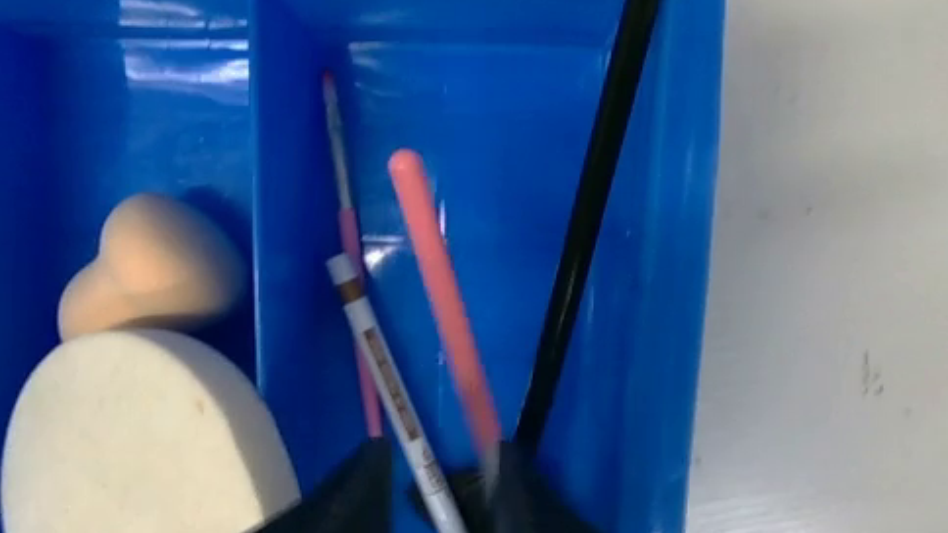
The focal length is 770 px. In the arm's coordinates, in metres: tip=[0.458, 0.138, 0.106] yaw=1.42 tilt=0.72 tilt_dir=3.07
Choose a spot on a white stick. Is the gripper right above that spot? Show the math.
White stick: at (396, 394)
Going straight down, the gripper lands at: (472, 381)
Offset right in the image ≈ -0.021 m
Offset up in the image ≈ -0.002 m
Image right, in the arm's axes = (cos(yaw), sin(yaw)) = (cos(1.42), sin(1.42)) = (0.150, 0.989)
Image up, in the arm's axes = (-sin(yaw), cos(yaw)) = (-0.989, 0.150)
Move = offset right × image right + offset up × image up = -0.021 × (0.150, 0.989) + (-0.002) × (-0.989, 0.150) = (-0.001, -0.021) m
New position = tip + move = (0.458, 0.138) + (-0.001, -0.021) = (0.457, 0.117) m
Length of the move = √((-0.001)² + (-0.021)²) = 0.021 m
Lined up (within 0.02 m)? 0.021 ≥ 0.02, so no
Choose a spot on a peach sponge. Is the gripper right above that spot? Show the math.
Peach sponge: at (161, 263)
Going straight down, the gripper lands at: (472, 381)
Offset right in the image ≈ -0.073 m
Offset up in the image ≈ 0.036 m
Image right, in the arm's axes = (cos(yaw), sin(yaw)) = (cos(1.42), sin(1.42)) = (0.150, 0.989)
Image up, in the arm's axes = (-sin(yaw), cos(yaw)) = (-0.989, 0.150)
Move = offset right × image right + offset up × image up = -0.073 × (0.150, 0.989) + 0.036 × (-0.989, 0.150) = (-0.047, -0.067) m
New position = tip + move = (0.458, 0.138) + (-0.047, -0.067) = (0.411, 0.071) m
Length of the move = √((-0.047)² + (-0.067)²) = 0.082 m
Lined up (within 0.02 m)? 0.082 ≥ 0.02, so no
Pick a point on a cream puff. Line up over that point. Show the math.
Cream puff: at (142, 463)
Going straight down, the gripper lands at: (472, 381)
Offset right in the image ≈ -0.071 m
Offset up in the image ≈ -0.009 m
Image right, in the arm's axes = (cos(yaw), sin(yaw)) = (cos(1.42), sin(1.42)) = (0.150, 0.989)
Image up, in the arm's axes = (-sin(yaw), cos(yaw)) = (-0.989, 0.150)
Move = offset right × image right + offset up × image up = -0.071 × (0.150, 0.989) + (-0.009) × (-0.989, 0.150) = (-0.002, -0.072) m
New position = tip + move = (0.458, 0.138) + (-0.002, -0.072) = (0.456, 0.066) m
Length of the move = √((-0.002)² + (-0.072)²) = 0.072 m
Lined up to begin with (within 0.02 m)? 0.072 ≥ 0.02, so no
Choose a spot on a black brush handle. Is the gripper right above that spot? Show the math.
Black brush handle: at (612, 130)
Going straight down, the gripper lands at: (472, 381)
Offset right in the image ≈ 0.033 m
Offset up in the image ≈ 0.064 m
Image right, in the arm's axes = (cos(yaw), sin(yaw)) = (cos(1.42), sin(1.42)) = (0.150, 0.989)
Image up, in the arm's axes = (-sin(yaw), cos(yaw)) = (-0.989, 0.150)
Move = offset right × image right + offset up × image up = 0.033 × (0.150, 0.989) + 0.064 × (-0.989, 0.150) = (-0.058, 0.042) m
New position = tip + move = (0.458, 0.138) + (-0.058, 0.042) = (0.400, 0.180) m
Length of the move = √((-0.058)² + 0.042²) = 0.072 m
Lined up (within 0.02 m)? 0.072 ≥ 0.02, so no
